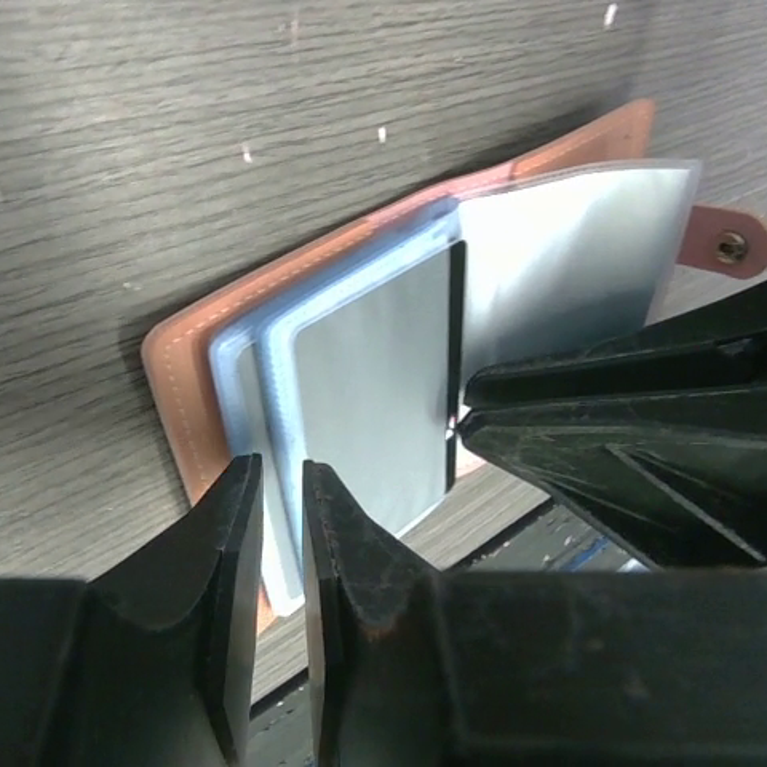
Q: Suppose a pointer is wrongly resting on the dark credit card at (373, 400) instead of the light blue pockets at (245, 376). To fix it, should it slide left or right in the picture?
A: left
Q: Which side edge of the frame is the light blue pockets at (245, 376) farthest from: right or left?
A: right
